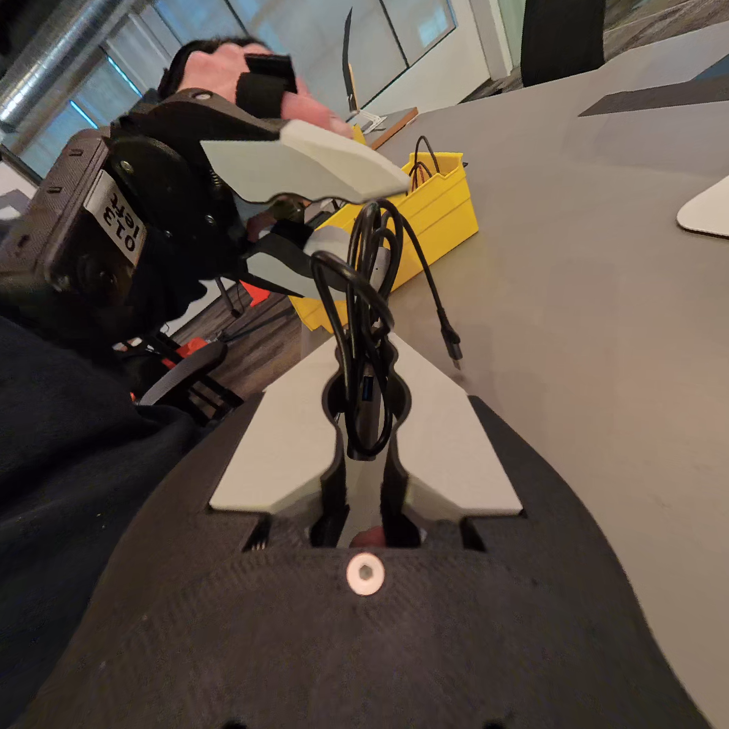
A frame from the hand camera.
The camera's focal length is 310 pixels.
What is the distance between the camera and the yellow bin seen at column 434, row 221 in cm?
41.2
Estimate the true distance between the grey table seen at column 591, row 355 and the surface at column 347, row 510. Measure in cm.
22.5
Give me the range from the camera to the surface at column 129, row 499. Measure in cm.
24.7
